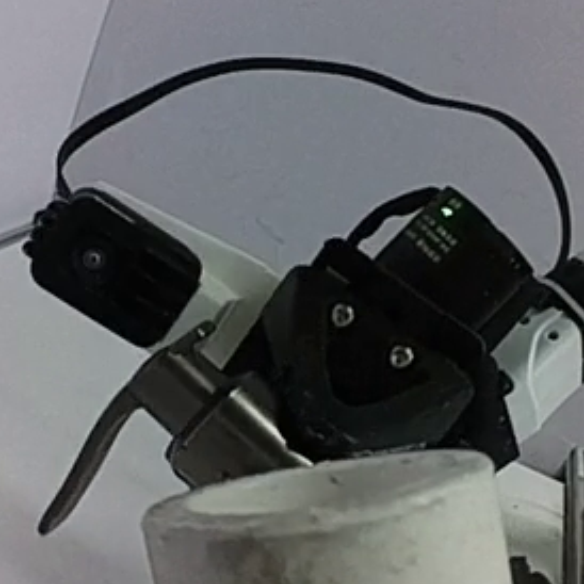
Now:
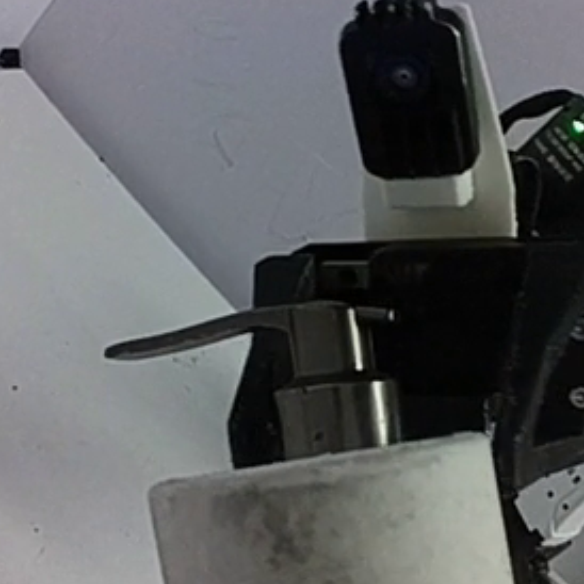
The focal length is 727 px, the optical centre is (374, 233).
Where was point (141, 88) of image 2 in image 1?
[175, 202]
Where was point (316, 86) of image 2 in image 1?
[333, 140]
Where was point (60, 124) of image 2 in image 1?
hidden
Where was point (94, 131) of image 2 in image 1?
hidden
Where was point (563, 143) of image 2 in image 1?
moved
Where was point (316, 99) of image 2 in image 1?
[337, 152]
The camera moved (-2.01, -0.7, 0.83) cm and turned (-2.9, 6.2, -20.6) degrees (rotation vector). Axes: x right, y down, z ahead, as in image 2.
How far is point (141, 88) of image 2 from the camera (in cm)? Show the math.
In image 1: (175, 202)
Lens distortion: too large to triangulate
Estimated depth ≈ 82.7 cm
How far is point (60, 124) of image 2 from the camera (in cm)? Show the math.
In image 1: hidden, so can't triangulate
Estimated depth ≈ 80.3 cm
